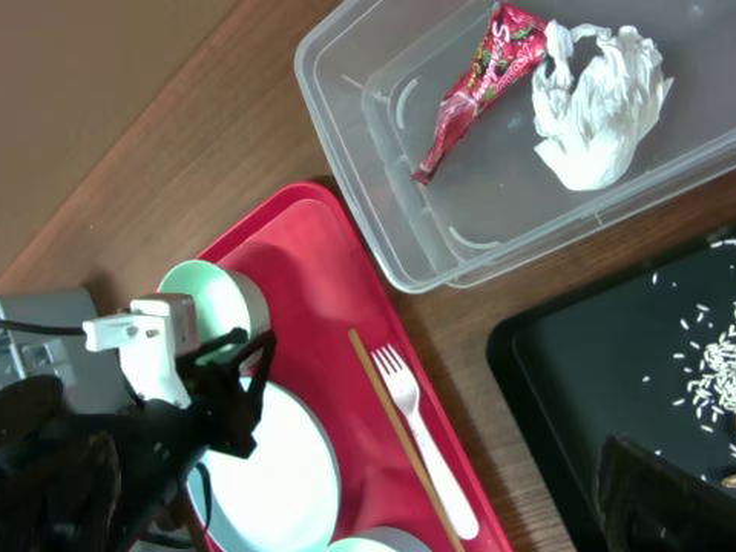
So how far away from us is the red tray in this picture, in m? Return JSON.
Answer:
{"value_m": 0.455}
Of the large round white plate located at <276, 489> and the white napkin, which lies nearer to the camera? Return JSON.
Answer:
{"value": "white napkin"}
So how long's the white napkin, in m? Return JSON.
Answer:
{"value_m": 0.102}
